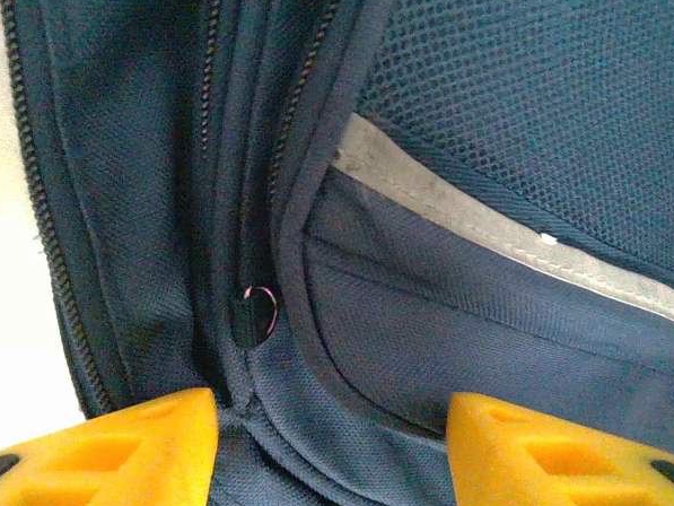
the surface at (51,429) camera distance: 0.129 metres
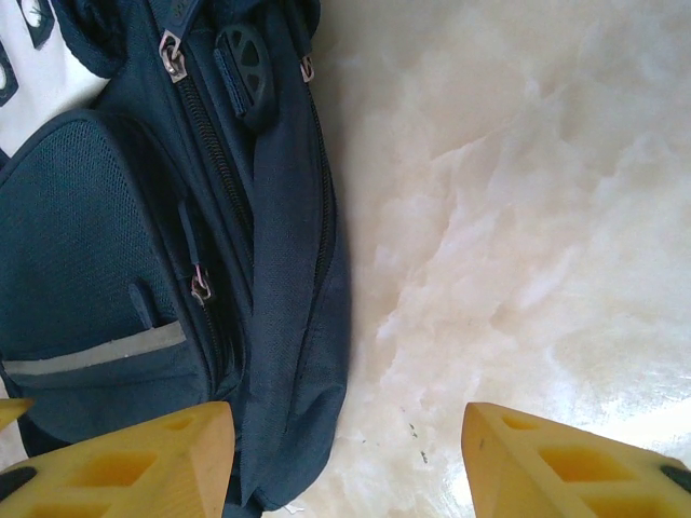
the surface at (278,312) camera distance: 0.165 metres
